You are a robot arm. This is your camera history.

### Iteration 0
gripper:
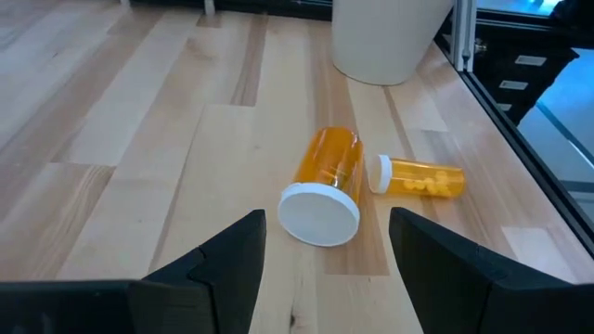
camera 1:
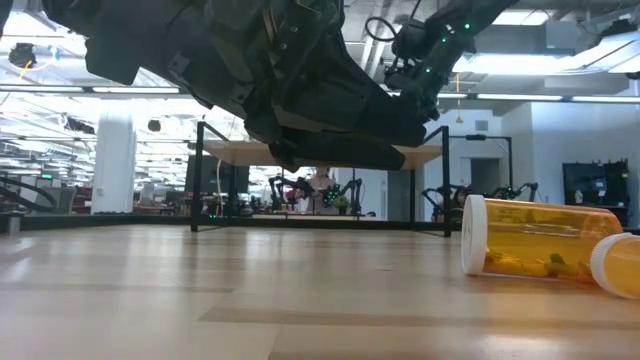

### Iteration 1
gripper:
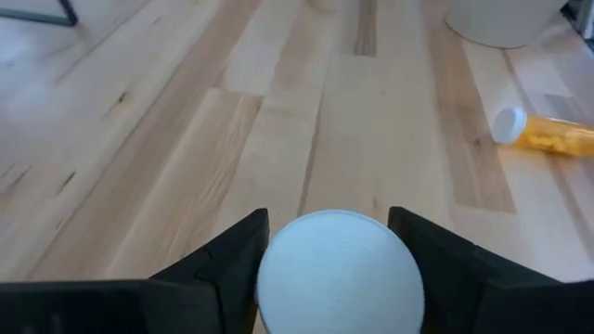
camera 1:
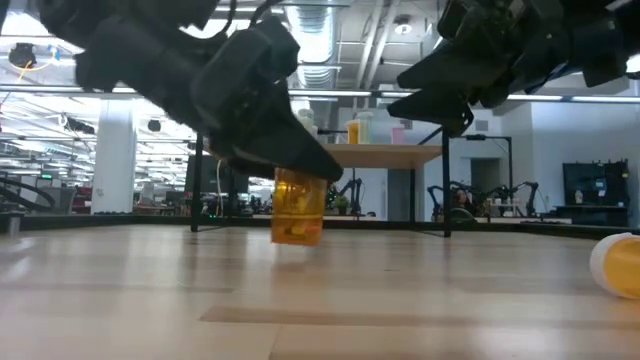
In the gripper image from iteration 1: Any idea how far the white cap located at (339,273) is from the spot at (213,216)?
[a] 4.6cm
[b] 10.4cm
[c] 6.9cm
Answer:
[b] 10.4cm
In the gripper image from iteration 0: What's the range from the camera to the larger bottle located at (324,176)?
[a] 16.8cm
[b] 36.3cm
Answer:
[a] 16.8cm
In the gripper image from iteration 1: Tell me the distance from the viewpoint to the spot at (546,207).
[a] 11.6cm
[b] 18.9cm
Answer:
[b] 18.9cm
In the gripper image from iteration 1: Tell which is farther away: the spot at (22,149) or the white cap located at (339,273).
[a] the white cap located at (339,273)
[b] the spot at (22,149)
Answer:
[b] the spot at (22,149)
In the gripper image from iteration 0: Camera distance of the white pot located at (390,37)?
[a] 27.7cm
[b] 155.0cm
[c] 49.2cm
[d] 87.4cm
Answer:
[a] 27.7cm
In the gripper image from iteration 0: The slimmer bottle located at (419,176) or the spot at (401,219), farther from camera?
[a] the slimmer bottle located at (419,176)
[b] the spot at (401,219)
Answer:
[a] the slimmer bottle located at (419,176)
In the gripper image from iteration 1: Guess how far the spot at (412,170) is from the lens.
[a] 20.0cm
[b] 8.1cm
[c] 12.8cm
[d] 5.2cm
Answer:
[a] 20.0cm
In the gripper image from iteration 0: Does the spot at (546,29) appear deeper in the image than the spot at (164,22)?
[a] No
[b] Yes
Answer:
[b] Yes
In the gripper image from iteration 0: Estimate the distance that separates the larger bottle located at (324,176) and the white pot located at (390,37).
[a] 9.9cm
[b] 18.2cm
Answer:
[b] 18.2cm
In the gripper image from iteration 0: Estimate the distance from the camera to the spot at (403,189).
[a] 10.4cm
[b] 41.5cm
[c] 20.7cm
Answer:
[c] 20.7cm
